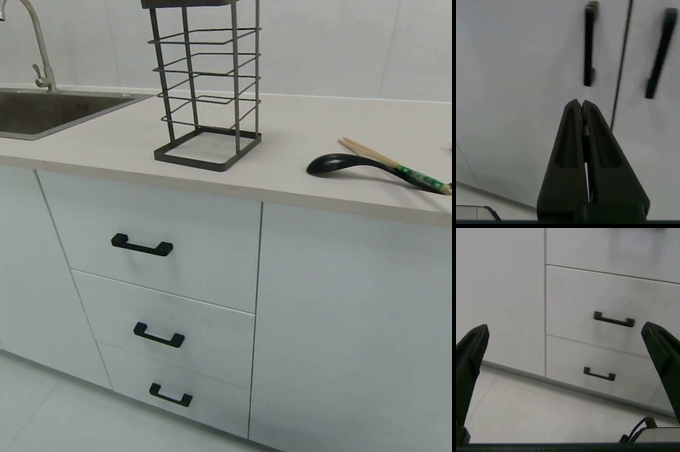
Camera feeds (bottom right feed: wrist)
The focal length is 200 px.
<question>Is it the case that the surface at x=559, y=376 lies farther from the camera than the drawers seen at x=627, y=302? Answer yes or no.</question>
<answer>yes</answer>
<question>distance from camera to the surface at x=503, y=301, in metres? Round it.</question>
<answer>around 0.57 metres</answer>
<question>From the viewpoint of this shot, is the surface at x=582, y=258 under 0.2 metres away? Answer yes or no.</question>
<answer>no</answer>
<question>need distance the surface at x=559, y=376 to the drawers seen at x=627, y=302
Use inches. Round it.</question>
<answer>around 14 inches</answer>
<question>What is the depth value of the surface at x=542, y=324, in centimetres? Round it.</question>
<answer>around 58 centimetres</answer>
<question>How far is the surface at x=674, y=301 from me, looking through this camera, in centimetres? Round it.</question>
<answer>around 46 centimetres</answer>
